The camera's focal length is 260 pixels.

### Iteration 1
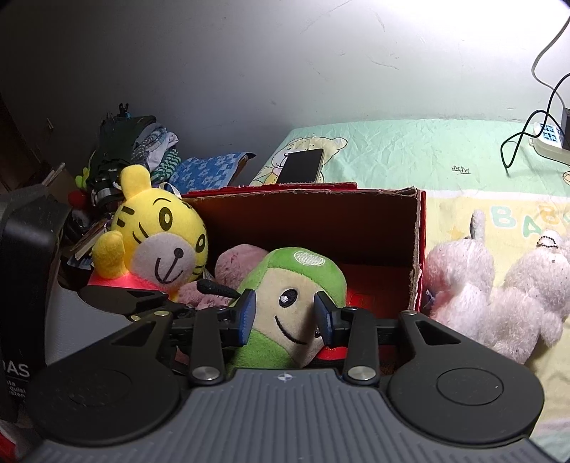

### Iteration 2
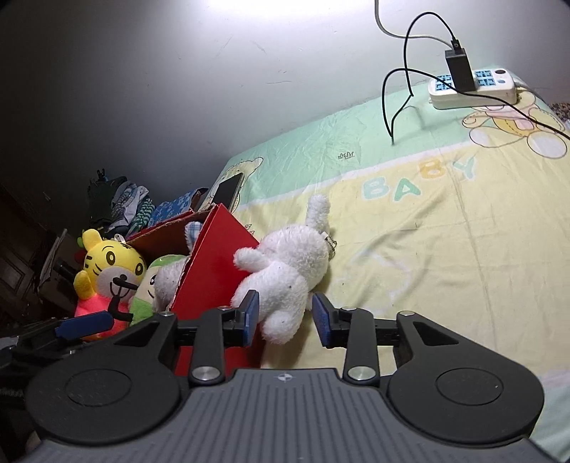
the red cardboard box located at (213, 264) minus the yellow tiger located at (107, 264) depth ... -3.2 in.
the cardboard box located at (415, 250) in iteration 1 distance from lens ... 5.5 in.
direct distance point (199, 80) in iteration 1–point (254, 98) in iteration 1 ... 6.9 in.
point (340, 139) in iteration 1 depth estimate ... 20.5 in.
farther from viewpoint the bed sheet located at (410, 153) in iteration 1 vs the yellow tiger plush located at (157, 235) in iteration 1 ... The bed sheet.
